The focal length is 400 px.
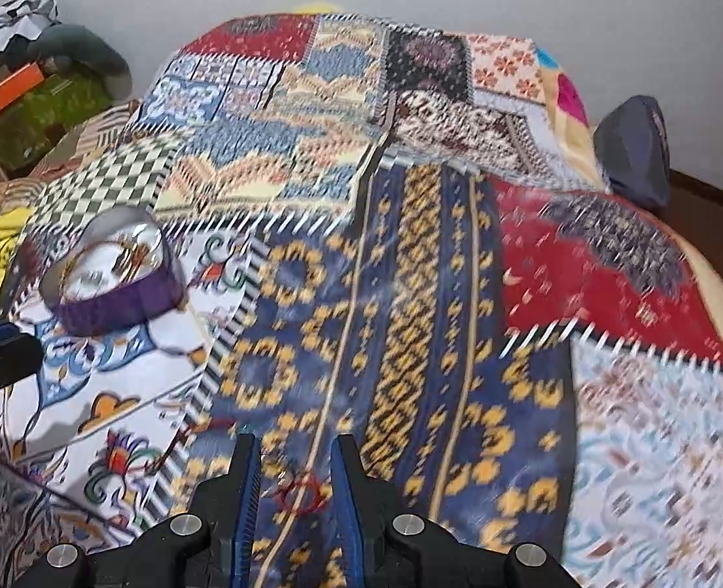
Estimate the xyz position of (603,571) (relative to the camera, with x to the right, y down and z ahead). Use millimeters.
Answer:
(94, 92, 101)

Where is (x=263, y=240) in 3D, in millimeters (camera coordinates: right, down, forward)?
(-63, -36, 257)

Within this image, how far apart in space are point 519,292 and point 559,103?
0.576 m

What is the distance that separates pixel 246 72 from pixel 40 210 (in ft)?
1.353

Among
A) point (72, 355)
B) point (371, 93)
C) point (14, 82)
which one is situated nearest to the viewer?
point (72, 355)

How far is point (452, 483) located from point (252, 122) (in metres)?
0.358

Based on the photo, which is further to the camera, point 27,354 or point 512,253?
point 512,253

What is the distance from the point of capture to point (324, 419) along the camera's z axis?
0.192m

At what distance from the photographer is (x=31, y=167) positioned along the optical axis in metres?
1.258

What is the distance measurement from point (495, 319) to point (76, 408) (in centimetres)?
24.0

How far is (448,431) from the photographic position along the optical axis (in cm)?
16.0

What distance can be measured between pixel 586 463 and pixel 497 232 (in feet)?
0.528

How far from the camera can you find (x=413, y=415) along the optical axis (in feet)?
0.591

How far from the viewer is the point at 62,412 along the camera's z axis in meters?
0.181

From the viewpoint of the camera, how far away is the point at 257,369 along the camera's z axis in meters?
0.207

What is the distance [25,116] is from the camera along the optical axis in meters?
1.051

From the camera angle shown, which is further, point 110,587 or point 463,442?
point 463,442

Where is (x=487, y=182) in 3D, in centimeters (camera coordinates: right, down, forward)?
(9.1, -8.0, 27.0)

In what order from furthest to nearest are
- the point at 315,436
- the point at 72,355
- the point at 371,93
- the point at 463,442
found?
the point at 371,93 > the point at 72,355 > the point at 315,436 > the point at 463,442

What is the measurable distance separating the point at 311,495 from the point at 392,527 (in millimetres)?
104

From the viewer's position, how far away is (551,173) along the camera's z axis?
0.441 metres

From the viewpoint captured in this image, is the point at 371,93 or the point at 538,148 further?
the point at 371,93

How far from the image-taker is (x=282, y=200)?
0.874 feet
